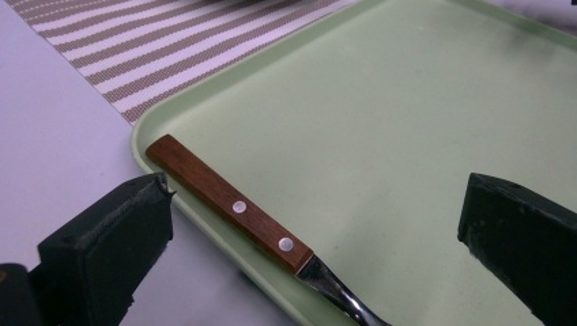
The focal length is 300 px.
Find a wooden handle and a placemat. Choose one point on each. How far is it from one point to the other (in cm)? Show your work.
Wooden handle: at (169, 154), depth ≈ 15.2 cm
Placemat: at (143, 46), depth ≈ 22.7 cm
Offset in the image plane ≈ 9.9 cm
Depth offset = 22.7 − 15.2 = 7.5 cm
Total distance = √(offset in the image plane² + depth offset²) = √(9.9² + 7.5²) = 12.4 cm
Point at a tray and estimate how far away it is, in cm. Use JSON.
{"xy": [411, 95], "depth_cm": 22.4}
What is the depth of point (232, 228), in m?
0.142
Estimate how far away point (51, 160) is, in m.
0.159
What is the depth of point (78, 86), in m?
0.195
